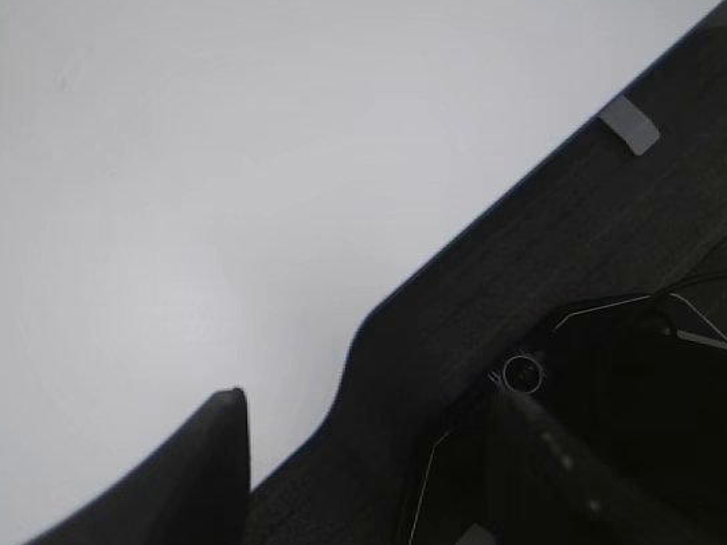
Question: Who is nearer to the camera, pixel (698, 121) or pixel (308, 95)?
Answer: That would be pixel (308, 95).

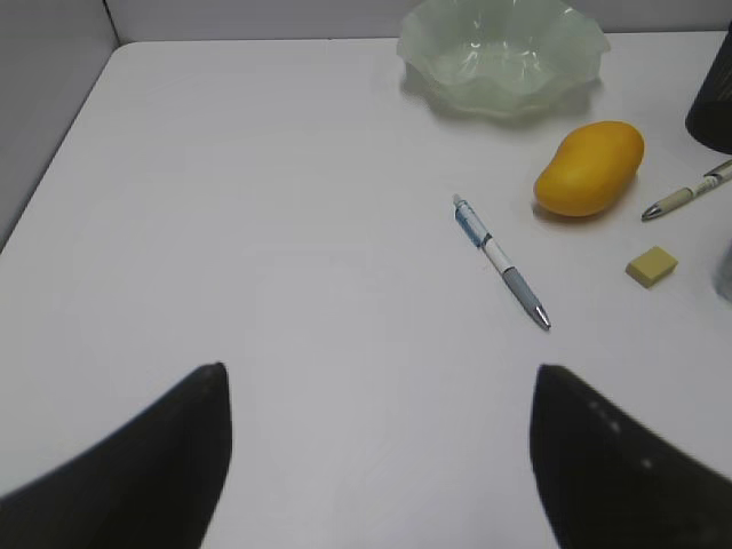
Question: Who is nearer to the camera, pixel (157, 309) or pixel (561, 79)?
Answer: That would be pixel (157, 309).

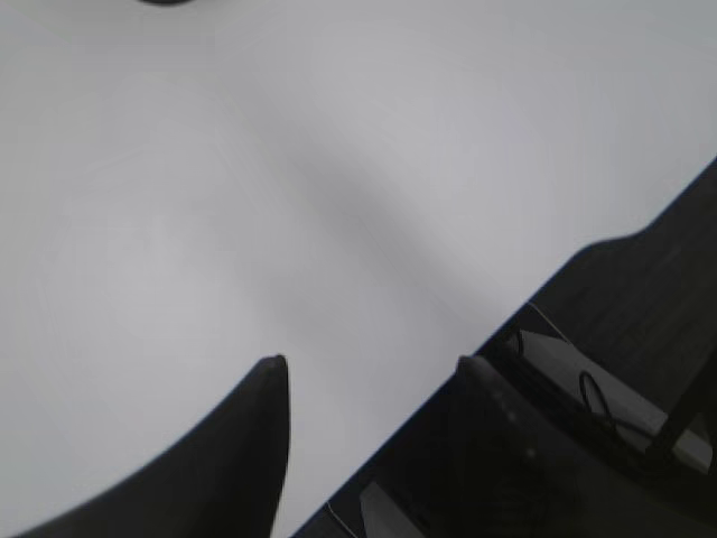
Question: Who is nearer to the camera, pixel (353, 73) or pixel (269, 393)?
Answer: That would be pixel (269, 393).

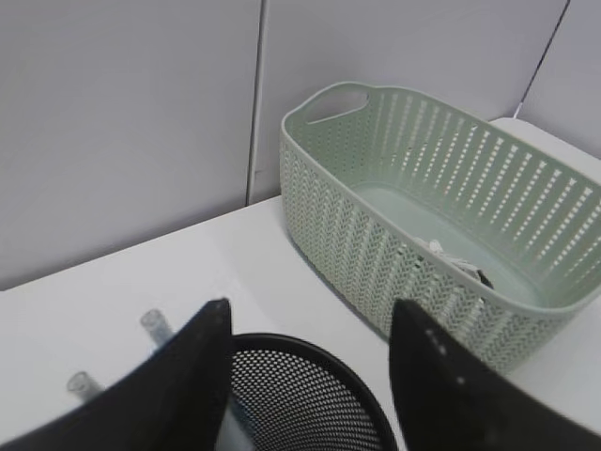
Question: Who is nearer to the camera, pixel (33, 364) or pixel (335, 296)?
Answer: That would be pixel (33, 364).

